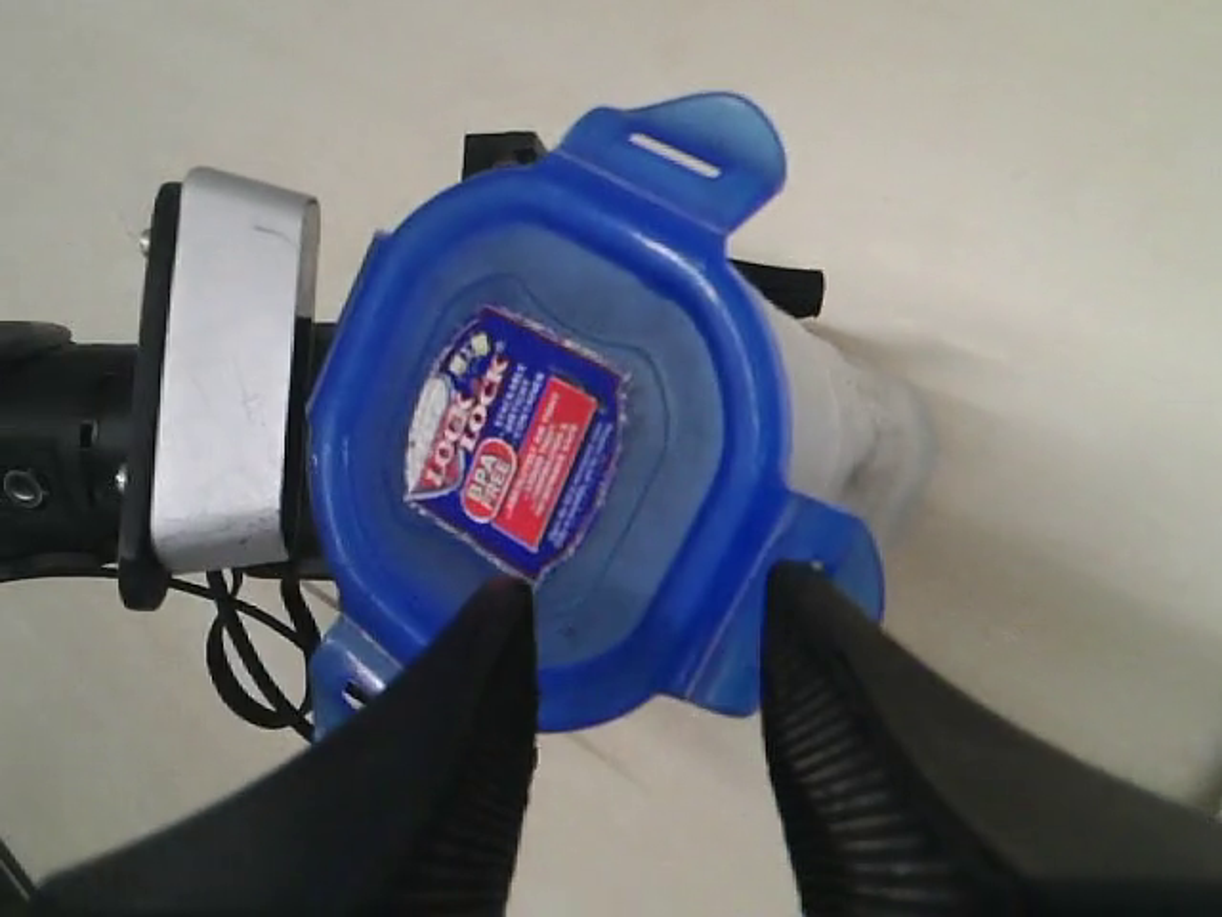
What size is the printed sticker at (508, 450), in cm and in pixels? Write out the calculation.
Real size ~ 3.8 cm
Edge pixels: (463, 538), (565, 343)
Apparent size = sqrt((565 - 463)**2 + (538 - 343)**2) = 220 px
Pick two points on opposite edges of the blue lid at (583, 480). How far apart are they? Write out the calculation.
Real size ~ 8.8 cm
Edge pixels: (553, 154), (605, 719)
Apparent size = sqrt((605 - 553)**2 + (719 - 154)**2) = 567 px
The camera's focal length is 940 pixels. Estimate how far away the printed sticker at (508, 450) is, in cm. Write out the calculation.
Distance from the camera = focal length * real size / apparent size = 940 * 3.8 / 220 = 16.2 cm
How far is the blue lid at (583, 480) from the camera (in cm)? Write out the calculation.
Distance from the camera = focal length * real size / apparent size = 940 * 8.8 / 567 = 14.6 cm
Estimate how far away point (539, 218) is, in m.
0.147
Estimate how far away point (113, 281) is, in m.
0.474
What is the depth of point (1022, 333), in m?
0.276
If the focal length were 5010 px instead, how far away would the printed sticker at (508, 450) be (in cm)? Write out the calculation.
Distance from the camera = focal length * real size / apparent size = 5010 * 3.8 / 220 = 86.5 cm
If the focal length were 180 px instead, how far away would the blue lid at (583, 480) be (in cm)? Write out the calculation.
Distance from the camera = focal length * real size / apparent size = 180 * 8.8 / 567 = 2.8 cm
